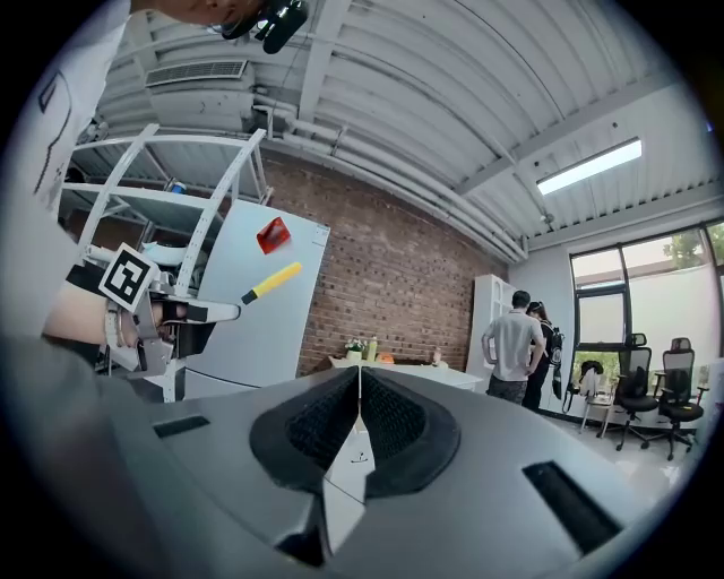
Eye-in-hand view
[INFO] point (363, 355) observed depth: 1.47 m
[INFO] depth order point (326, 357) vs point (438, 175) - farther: point (438, 175)
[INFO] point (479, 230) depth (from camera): 1.99 m
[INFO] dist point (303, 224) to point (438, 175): 1.88 m
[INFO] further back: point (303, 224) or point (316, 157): point (316, 157)
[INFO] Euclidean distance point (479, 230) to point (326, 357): 2.41 m
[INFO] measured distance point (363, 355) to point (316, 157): 2.01 m
